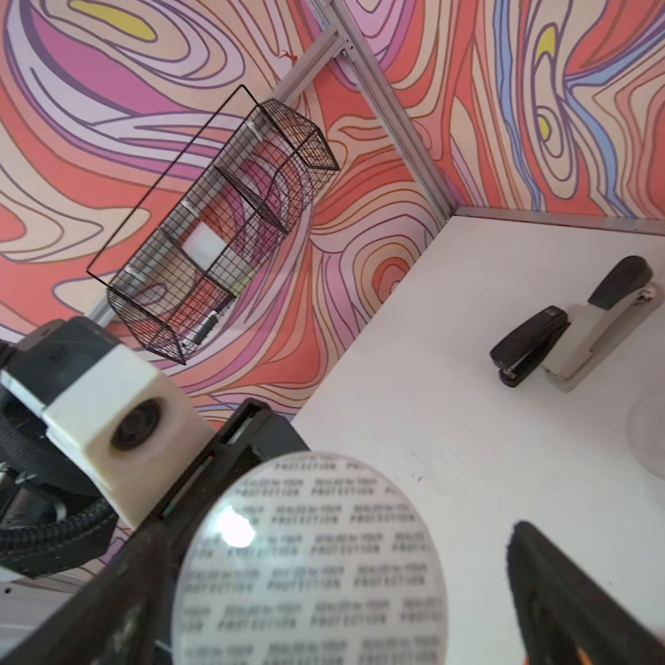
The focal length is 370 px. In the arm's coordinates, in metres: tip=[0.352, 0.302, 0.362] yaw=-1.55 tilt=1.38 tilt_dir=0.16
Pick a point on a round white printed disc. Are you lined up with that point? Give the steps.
Round white printed disc: pixel (310, 583)
Spot straight below the gripper: (344, 544)
Error right in the picture ≈ 0.005 m (measured parallel to the ground, though from here the point appears left of the landing spot)
Error up in the picture ≈ -0.014 m
Picture right, in the arm's axes = (cos(yaw), sin(yaw)) = (cos(-1.55), sin(-1.55)) = (0.021, -1.000)
Picture up, in the arm's axes = (-sin(yaw), cos(yaw)) = (1.000, 0.021)
Move = error right × picture right + error up × picture up = 0.005 × (0.021, -1.000) + (-0.014) × (1.000, 0.021) = (-0.014, -0.005) m
Target = tip + move = (0.352, 0.302) + (-0.014, -0.005) = (0.338, 0.297) m
Length of the move = √((-0.014)² + (-0.005)²) = 0.015 m
Lined up (within 0.02 m)? 0.015 < 0.02, so yes
